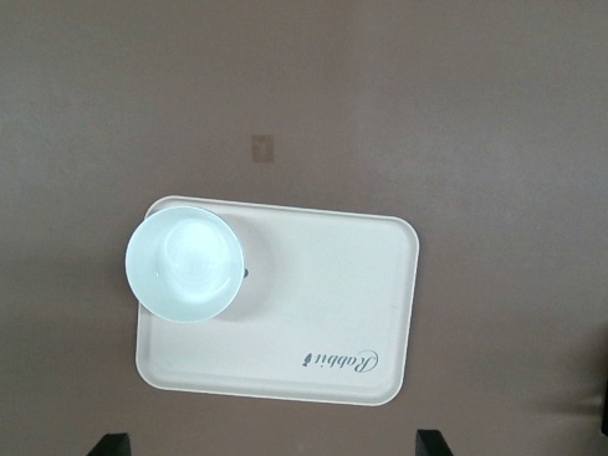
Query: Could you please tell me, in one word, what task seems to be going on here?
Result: Tidying
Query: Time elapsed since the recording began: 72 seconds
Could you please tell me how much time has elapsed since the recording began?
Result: 72 seconds have elapsed since the recording began.
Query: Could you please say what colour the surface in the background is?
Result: Greyish brown
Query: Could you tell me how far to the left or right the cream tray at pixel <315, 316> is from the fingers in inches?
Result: I'd say 0.8 inches to the right.
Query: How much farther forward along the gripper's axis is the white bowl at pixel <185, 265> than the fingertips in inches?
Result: Something like 14.3 inches.
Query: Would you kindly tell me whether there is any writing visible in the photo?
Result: Yes, there is.
